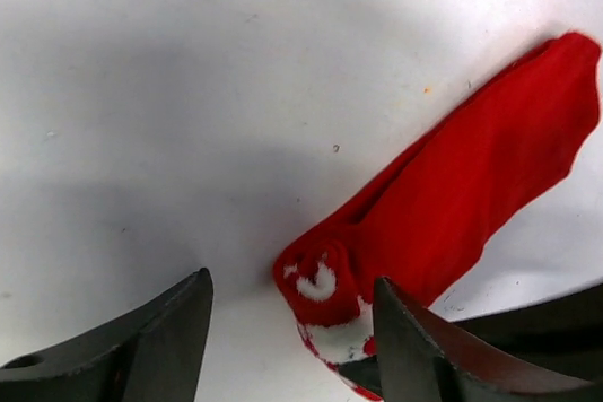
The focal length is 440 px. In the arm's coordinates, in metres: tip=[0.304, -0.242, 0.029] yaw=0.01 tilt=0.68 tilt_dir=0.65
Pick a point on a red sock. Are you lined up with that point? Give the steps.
Red sock: at (417, 227)
Spot straight below the gripper: (291, 283)
Gap right in the image ≈ 0.055 m
Gap up in the image ≈ 0.007 m
Image right, in the arm's axes = (cos(yaw), sin(yaw)) = (cos(0.01), sin(0.01)) = (1.000, 0.010)
Image up, in the arm's axes = (-sin(yaw), cos(yaw)) = (-0.010, 1.000)
Move = gap right × image right + gap up × image up = 0.055 × (1.000, 0.010) + 0.007 × (-0.010, 1.000) = (0.055, 0.008) m
Target = tip + move = (0.304, -0.242) + (0.055, 0.008) = (0.359, -0.234) m
Length of the move = √(0.055² + 0.008²) = 0.056 m
Lined up (within 0.02 m)? 0.056 ≥ 0.02, so no
